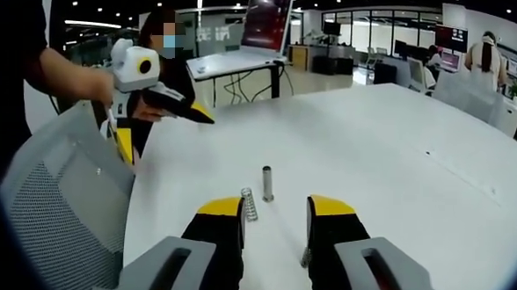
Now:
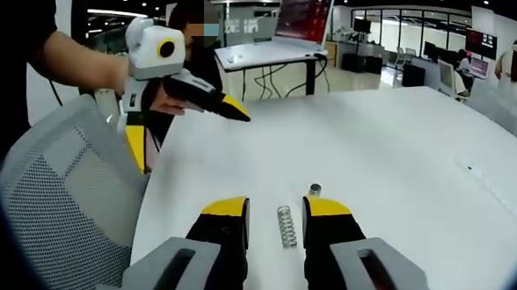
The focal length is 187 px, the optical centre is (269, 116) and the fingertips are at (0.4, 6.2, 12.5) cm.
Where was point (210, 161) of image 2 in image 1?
[187, 161]
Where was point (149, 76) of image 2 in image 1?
[131, 88]
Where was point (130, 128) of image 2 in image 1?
[122, 133]
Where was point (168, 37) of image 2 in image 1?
[146, 56]
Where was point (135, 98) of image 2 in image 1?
[122, 107]
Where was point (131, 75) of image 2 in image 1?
[116, 88]
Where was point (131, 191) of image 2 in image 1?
[118, 193]
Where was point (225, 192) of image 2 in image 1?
[207, 191]
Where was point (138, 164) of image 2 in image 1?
[128, 166]
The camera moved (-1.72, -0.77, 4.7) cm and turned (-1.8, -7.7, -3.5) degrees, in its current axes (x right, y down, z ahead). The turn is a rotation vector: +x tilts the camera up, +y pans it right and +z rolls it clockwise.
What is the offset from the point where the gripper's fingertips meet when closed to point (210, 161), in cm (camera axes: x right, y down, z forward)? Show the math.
In image 1: (187, 161)
Lens distortion: too large to triangulate
Estimated depth ≈ 30.6 cm
Right of the camera ≈ -10.2 cm
Down from the camera ≈ 7.8 cm
From the fingertips = (right, down, depth) − fingertips = (-10.2, 7.8, 30.6) − (0.4, 6.2, 12.5) = (-10.6, 1.6, 18.1) cm
Between the fingers? no
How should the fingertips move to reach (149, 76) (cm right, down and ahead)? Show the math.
In image 1: (131, 88)
Lens distortion: too large to triangulate
Estimated depth ≈ 20.0 cm
Right of the camera ≈ -15.5 cm
Down from the camera ≈ -5.2 cm
From the fingertips = (right, down, depth) − fingertips = (-15.5, -5.2, 20.0) − (0.4, 6.2, 12.5) = (-15.9, -11.4, 7.5) cm
Between the fingers? no
